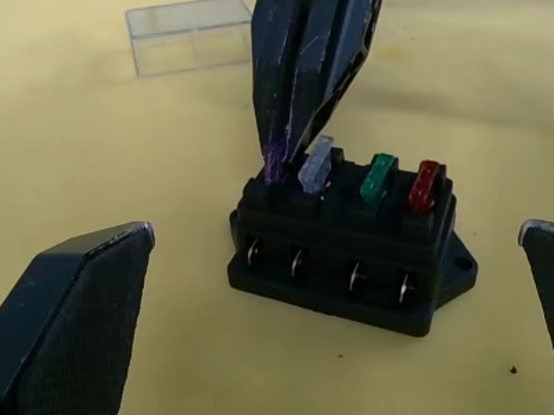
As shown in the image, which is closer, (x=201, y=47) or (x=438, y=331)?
(x=438, y=331)

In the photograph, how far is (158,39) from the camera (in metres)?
0.322

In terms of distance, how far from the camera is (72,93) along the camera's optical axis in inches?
11.42

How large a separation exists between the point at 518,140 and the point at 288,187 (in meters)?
0.121

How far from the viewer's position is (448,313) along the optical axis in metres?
0.173

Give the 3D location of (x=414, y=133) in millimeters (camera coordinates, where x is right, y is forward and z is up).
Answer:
(61, 244, 33)

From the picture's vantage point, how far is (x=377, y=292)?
0.566 ft

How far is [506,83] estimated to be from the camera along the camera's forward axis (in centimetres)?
27.3

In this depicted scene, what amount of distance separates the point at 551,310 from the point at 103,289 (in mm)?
73

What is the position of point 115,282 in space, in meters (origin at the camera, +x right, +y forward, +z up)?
(-0.025, 0.086, -0.012)

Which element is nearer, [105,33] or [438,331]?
[438,331]

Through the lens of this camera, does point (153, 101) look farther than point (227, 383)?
Yes

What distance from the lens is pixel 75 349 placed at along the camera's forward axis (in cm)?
7.0

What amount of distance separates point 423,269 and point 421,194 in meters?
0.022

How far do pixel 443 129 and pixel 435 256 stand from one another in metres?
0.101

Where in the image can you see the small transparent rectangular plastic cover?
(190,35)

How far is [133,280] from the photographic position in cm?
9.5

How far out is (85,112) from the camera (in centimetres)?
27.5
